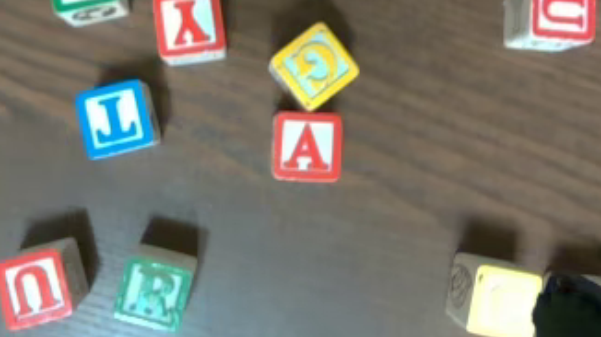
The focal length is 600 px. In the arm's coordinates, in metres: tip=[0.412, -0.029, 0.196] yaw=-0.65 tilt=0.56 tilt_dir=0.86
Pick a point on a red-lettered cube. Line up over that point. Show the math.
Red-lettered cube: pixel (190, 21)
Spot straight below the gripper: (229, 203)
Offset right in the image ≈ -0.019 m
Offset up in the image ≈ 0.085 m
Image right, in the arm's axes = (cos(yaw), sin(yaw)) = (cos(-0.65), sin(-0.65)) = (0.796, -0.605)
Image up, in the arm's axes = (-sin(yaw), cos(yaw)) = (0.605, 0.796)
Move = offset right × image right + offset up × image up = -0.019 × (0.796, -0.605) + 0.085 × (0.605, 0.796) = (0.036, 0.079) m
Target = tip + move = (0.412, -0.029) + (0.036, 0.079) = (0.448, 0.050) m
Length of the move = √(0.036² + 0.079²) = 0.087 m
Lined up to begin with (within 0.02 m)? 0.087 ≥ 0.02, so no
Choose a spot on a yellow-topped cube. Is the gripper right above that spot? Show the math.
Yellow-topped cube: pixel (312, 67)
Spot straight below the gripper: (229, 203)
Offset right in the image ≈ 0.036 m
Offset up in the image ≈ 0.064 m
Image right, in the arm's axes = (cos(yaw), sin(yaw)) = (cos(-0.65), sin(-0.65)) = (0.796, -0.605)
Image up, in the arm's axes = (-sin(yaw), cos(yaw)) = (0.605, 0.796)
Move = offset right × image right + offset up × image up = 0.036 × (0.796, -0.605) + 0.064 × (0.605, 0.796) = (0.067, 0.029) m
Target = tip + move = (0.412, -0.029) + (0.067, 0.029) = (0.479, 0.000) m
Length of the move = √(0.067² + 0.029²) = 0.073 m
Lined up (within 0.02 m)? 0.073 ≥ 0.02, so no
